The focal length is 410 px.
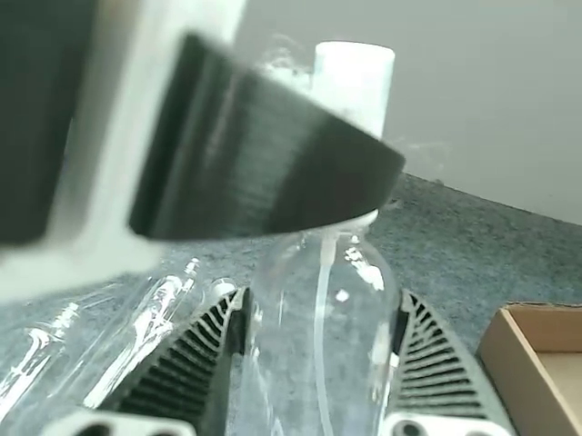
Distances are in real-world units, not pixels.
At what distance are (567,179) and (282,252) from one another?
1.311ft

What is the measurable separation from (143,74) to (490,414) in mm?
82

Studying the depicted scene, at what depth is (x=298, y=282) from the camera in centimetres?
10.6

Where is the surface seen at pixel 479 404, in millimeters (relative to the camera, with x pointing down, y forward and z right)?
(36, 80, 35)

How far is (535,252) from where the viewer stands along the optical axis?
0.370 meters

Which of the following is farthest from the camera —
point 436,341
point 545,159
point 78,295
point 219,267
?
point 545,159

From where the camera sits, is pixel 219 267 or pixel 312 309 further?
pixel 219 267

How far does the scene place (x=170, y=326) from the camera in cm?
25.0

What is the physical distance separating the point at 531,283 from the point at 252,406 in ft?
0.964

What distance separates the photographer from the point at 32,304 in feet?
0.818

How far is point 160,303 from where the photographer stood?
0.264m

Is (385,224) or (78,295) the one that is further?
(385,224)

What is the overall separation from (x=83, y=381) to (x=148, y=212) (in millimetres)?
203

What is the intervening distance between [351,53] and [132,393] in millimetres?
82

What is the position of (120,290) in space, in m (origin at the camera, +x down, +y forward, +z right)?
(0.047, 0.268, -0.118)

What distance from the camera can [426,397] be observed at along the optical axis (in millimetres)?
84

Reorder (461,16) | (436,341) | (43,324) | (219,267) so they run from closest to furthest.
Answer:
1. (436,341)
2. (43,324)
3. (219,267)
4. (461,16)

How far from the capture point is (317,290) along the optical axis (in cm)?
10.5

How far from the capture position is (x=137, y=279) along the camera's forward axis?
0.913 feet

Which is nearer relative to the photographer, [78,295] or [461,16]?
[78,295]

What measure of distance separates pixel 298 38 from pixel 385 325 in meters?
0.390

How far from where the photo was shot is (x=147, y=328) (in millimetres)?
247

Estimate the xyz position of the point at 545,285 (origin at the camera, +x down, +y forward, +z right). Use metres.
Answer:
(0.054, 0.334, 0.198)
